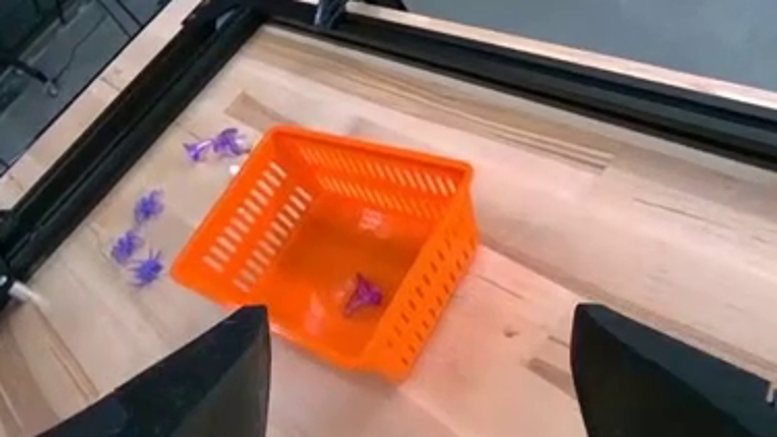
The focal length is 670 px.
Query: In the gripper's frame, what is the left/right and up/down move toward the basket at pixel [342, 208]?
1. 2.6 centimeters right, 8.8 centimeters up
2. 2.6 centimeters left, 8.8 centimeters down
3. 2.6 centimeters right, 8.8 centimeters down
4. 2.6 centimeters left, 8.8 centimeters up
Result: 2. 2.6 centimeters left, 8.8 centimeters down
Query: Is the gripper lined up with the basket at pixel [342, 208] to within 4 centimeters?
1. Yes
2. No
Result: 2. No
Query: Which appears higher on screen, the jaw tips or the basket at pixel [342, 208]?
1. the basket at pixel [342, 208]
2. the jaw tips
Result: 1. the basket at pixel [342, 208]
